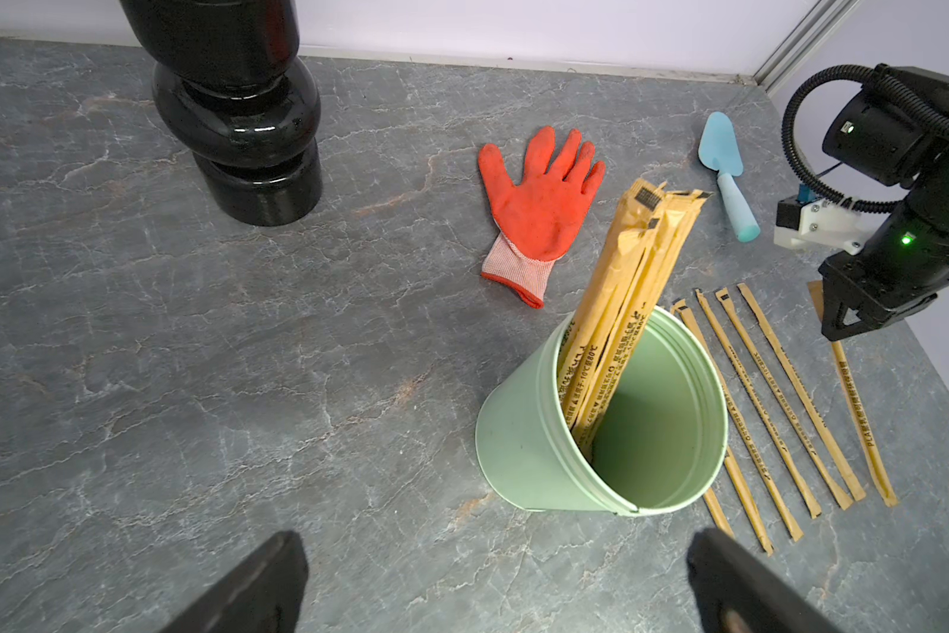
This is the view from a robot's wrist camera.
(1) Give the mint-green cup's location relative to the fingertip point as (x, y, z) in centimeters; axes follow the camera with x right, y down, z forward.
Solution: (10.9, 1.7, 16.0)
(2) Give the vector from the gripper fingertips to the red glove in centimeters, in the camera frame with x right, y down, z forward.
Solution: (5.2, -16.7, 33.1)
